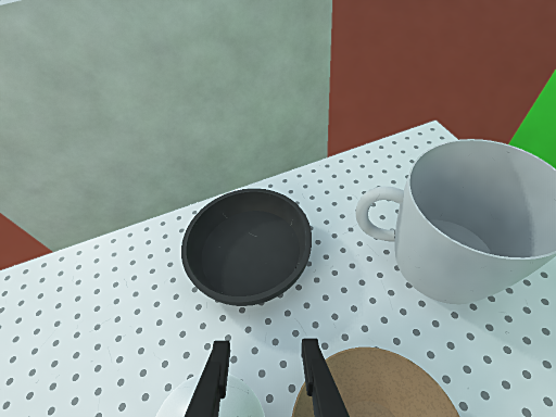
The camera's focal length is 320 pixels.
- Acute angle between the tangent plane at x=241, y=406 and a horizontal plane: 50°
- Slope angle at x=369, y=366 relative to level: 42°
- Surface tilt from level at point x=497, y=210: 83°
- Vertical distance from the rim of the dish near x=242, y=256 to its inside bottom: 2 cm
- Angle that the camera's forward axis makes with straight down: 38°
